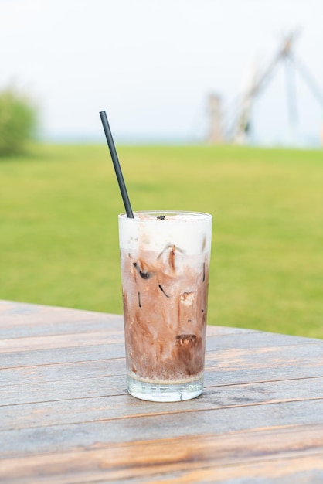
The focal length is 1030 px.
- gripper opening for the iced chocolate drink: 6.3 centimetres
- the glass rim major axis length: 7.4 centimetres
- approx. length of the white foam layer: 7.0 centimetres
